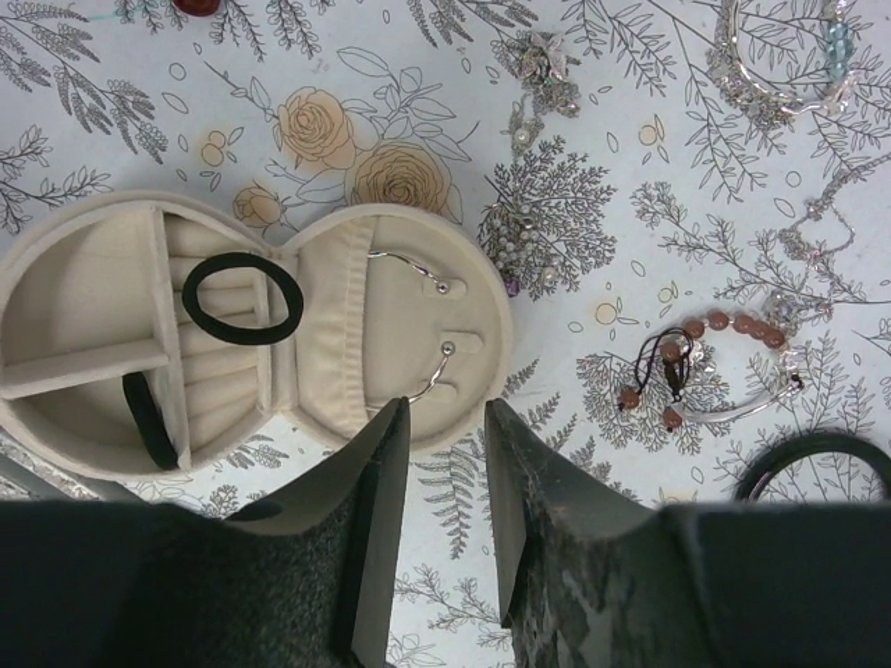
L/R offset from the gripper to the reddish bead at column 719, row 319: 112 mm right.
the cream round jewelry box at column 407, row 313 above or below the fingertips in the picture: Above.
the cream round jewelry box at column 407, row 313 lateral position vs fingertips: 16 mm left.
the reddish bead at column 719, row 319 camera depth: 225 mm.
